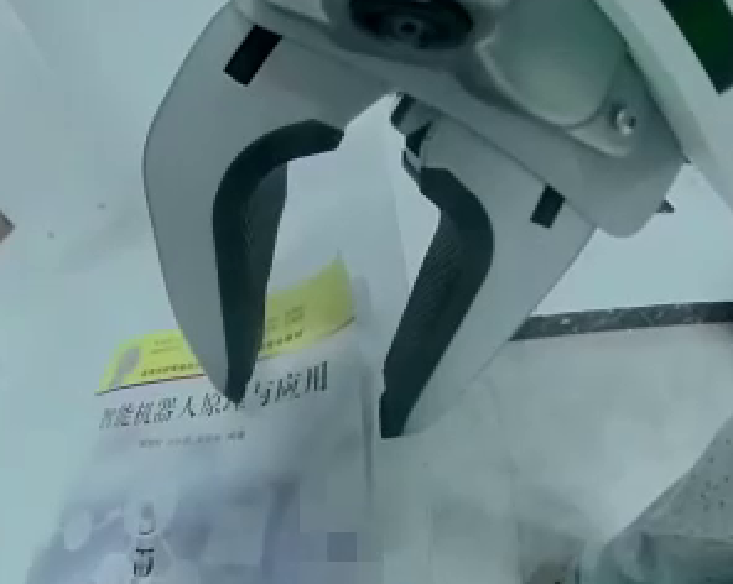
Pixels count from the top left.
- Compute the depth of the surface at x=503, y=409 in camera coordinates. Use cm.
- 90.4 cm.
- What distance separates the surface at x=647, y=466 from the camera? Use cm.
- 73.4 cm.
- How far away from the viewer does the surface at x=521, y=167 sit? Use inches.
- 4.2 in.
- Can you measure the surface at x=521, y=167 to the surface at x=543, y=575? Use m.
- 0.805 m.
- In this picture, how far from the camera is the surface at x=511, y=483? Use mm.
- 757 mm.
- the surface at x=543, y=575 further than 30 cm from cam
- Yes.
